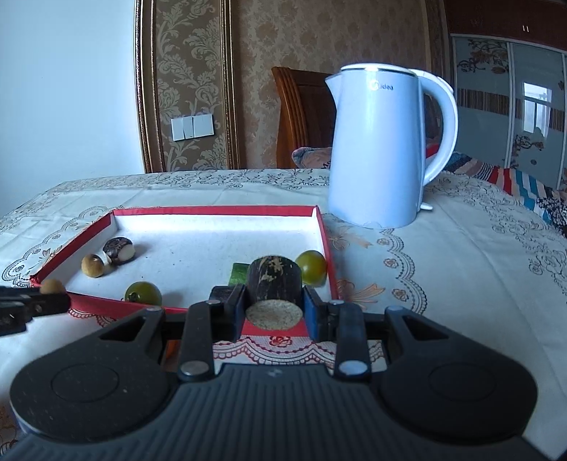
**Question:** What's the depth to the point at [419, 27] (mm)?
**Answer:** Approximately 1747 mm.

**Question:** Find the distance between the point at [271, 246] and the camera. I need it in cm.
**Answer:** Approximately 32.4 cm.

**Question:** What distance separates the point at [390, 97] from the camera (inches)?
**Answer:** Approximately 12.1 in.

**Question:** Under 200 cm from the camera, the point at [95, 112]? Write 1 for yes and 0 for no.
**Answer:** 1

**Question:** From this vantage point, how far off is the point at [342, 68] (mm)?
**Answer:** Approximately 330 mm.

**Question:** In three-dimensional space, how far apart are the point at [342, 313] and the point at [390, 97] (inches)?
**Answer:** Approximately 12.6 in.

